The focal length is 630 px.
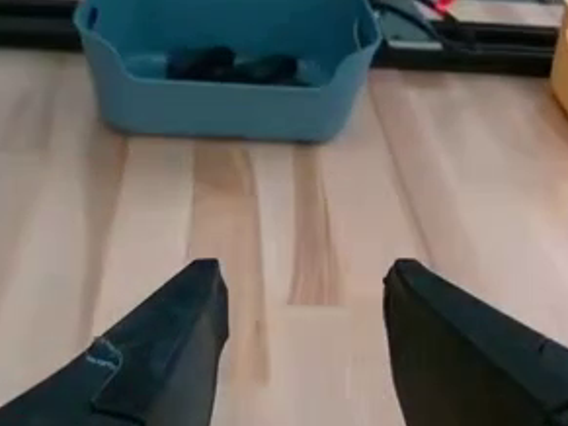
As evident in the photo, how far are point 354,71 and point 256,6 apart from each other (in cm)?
13.8

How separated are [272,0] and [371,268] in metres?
0.256

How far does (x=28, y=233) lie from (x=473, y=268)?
0.841ft

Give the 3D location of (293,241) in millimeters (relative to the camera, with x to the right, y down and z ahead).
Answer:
(5, 16, 375)

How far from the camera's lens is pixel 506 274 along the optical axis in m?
0.374

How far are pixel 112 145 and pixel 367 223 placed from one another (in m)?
0.182

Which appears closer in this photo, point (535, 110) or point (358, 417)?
point (358, 417)

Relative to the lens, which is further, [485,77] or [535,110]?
[485,77]

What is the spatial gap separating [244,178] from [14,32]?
0.868 feet

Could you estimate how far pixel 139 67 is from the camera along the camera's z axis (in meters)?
0.508

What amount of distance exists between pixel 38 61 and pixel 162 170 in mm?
190

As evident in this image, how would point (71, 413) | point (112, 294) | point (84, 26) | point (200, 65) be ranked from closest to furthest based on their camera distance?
1. point (71, 413)
2. point (112, 294)
3. point (84, 26)
4. point (200, 65)

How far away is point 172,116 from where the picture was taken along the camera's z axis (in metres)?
0.427

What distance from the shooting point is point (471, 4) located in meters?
0.688

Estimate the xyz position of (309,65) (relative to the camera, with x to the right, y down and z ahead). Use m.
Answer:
(0.021, -0.124, 0.530)

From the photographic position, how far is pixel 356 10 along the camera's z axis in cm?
49.0

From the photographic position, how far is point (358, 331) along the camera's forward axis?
0.329 metres

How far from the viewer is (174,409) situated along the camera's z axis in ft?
0.224

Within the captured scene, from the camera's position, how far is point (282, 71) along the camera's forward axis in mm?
516

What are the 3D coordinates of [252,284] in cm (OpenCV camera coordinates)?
(-1.7, 3.8, 34.5)

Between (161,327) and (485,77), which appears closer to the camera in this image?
(161,327)

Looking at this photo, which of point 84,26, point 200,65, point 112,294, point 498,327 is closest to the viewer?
point 498,327

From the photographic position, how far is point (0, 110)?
17.80 inches
